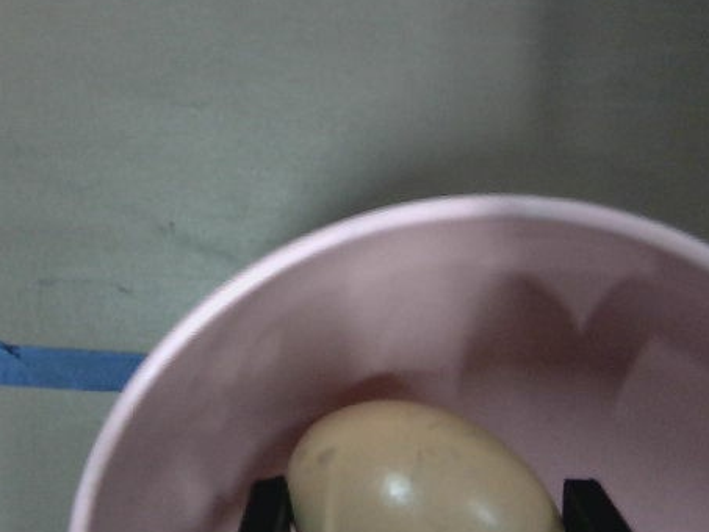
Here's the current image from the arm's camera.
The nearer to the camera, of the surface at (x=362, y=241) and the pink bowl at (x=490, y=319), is the surface at (x=362, y=241).
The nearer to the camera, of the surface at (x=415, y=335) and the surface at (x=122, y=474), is the surface at (x=122, y=474).
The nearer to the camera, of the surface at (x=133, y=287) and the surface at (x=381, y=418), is the surface at (x=381, y=418).
